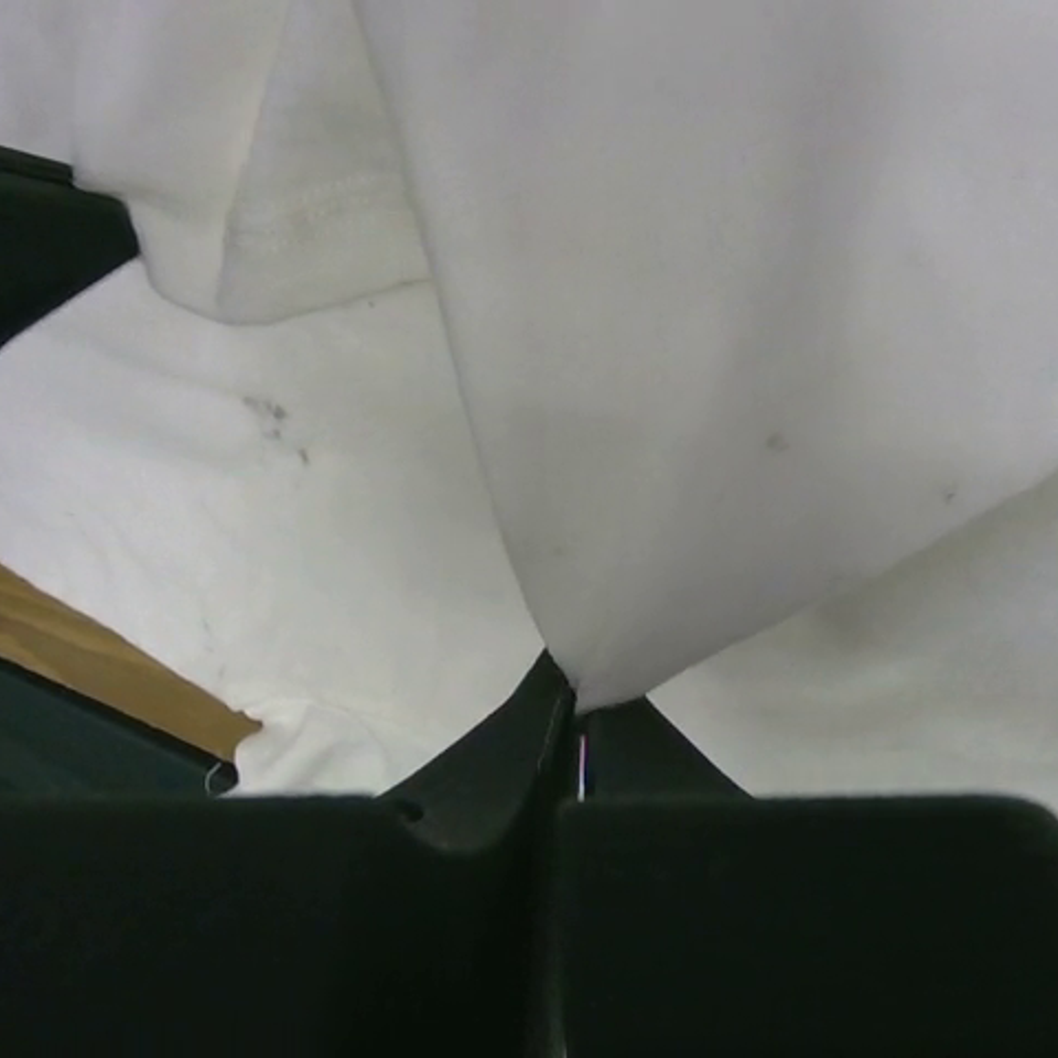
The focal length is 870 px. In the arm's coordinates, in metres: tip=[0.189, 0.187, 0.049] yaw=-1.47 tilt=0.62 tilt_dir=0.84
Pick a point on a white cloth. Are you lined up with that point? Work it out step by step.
White cloth: pixel (814, 274)
Spot straight below the gripper: (664, 564)
Offset right in the image: about 0.033 m
Offset up in the image: about 0.063 m
Image right, in the arm's axes = (cos(yaw), sin(yaw)) = (cos(-1.47), sin(-1.47)) = (0.101, -0.995)
Image up, in the arm's axes = (-sin(yaw), cos(yaw)) = (0.995, 0.101)
Move = offset right * image right + offset up * image up = 0.033 * (0.101, -0.995) + 0.063 * (0.995, 0.101) = (0.066, -0.026) m
New position = tip + move = (0.189, 0.187) + (0.066, -0.026) = (0.255, 0.161) m
Length of the move = sqrt(0.066^2 + (-0.026)^2) = 0.071 m
Lined up (within 0.02 m)? 0.071 >= 0.02, so no
